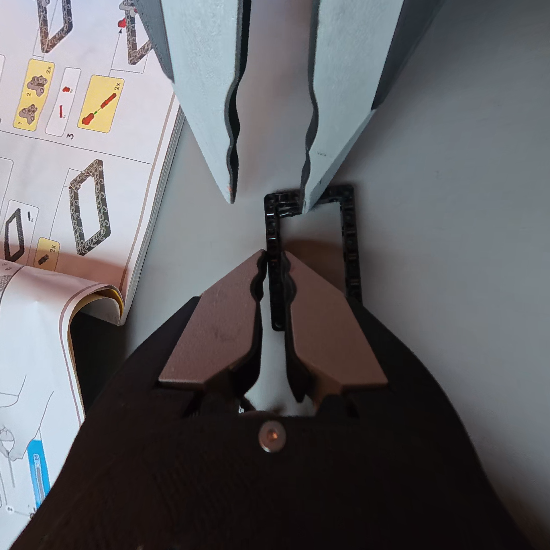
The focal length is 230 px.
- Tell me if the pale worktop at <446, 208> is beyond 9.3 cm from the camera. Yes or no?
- yes
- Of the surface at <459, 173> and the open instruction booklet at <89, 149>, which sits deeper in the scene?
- the open instruction booklet at <89, 149>
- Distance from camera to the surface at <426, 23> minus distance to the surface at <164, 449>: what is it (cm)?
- 2.3 cm
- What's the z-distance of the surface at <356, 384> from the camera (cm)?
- 6.4 cm
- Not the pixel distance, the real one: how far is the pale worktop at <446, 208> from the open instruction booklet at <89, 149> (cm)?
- 25.4 cm
